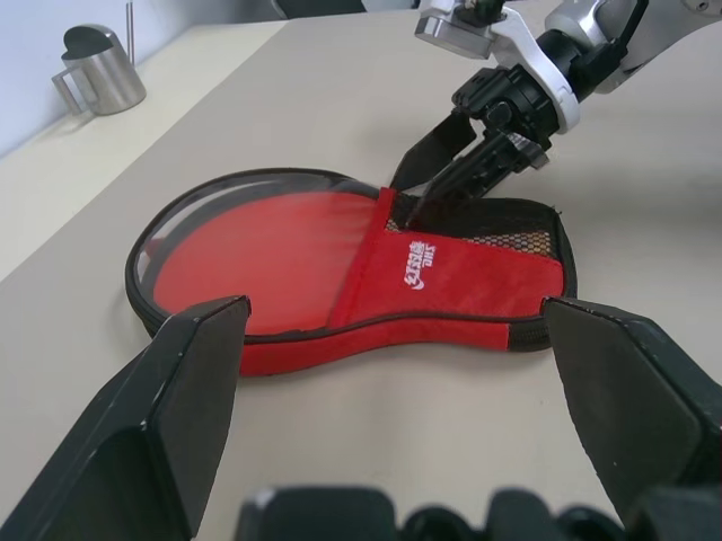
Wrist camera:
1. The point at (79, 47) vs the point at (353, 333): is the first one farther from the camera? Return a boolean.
true
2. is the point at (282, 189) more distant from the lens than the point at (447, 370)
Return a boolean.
true
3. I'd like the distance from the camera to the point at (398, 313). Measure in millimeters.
227
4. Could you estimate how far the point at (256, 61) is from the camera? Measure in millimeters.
599
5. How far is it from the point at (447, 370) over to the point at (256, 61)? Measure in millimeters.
538
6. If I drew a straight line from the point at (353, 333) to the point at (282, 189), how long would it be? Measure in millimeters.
163
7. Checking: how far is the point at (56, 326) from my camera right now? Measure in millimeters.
296
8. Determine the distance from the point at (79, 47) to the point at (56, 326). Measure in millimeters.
392
